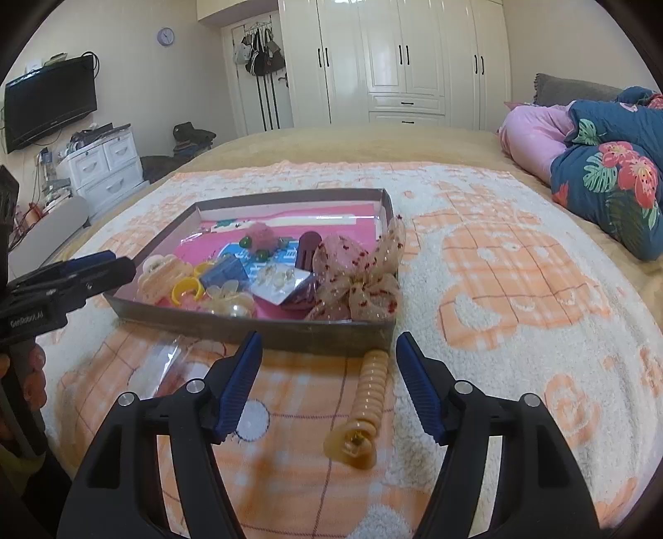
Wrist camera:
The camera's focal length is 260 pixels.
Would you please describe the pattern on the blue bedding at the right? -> It has a print of pinkish-red flowers and green leaves.
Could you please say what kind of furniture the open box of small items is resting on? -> It is resting on a bed covered with a blanket or towel.
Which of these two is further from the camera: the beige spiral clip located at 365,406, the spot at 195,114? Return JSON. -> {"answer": "spot at 195,114"}
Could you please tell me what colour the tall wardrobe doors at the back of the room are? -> White
